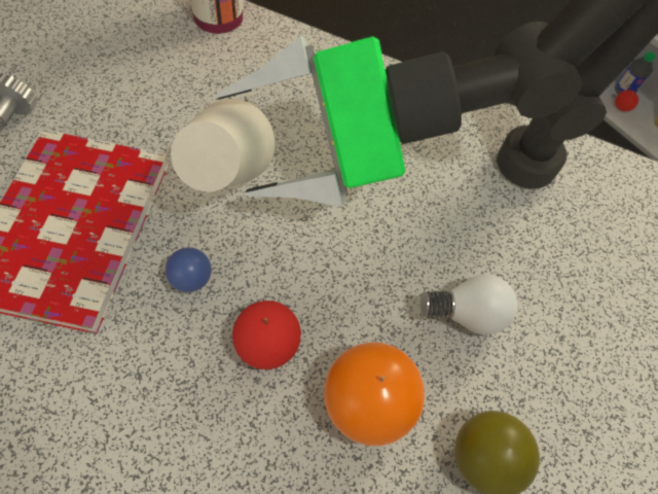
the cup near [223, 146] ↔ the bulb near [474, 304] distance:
26 cm
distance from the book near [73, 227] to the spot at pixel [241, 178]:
18 cm
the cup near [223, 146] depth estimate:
46 cm
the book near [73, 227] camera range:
54 cm
